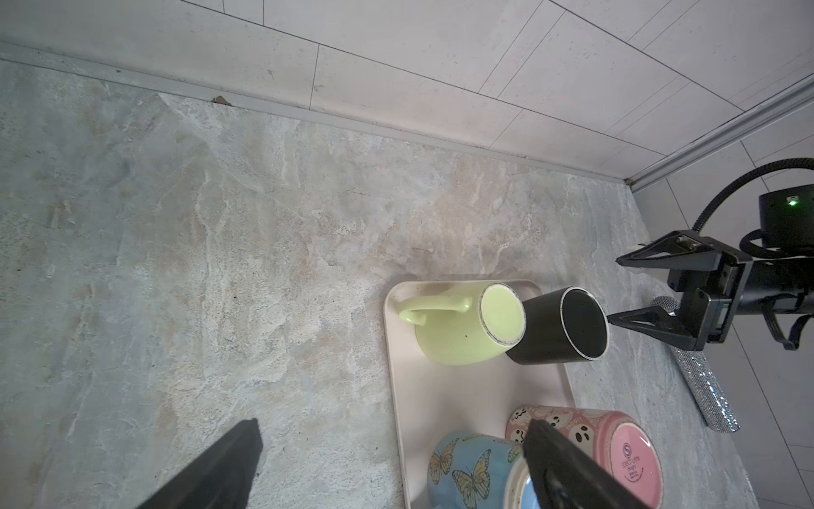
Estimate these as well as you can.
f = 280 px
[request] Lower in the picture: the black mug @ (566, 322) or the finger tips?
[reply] the finger tips
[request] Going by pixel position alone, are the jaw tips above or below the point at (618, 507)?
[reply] above
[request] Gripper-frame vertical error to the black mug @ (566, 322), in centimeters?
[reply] down: 12.2cm
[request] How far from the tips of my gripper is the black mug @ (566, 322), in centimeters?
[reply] approx. 32.2cm
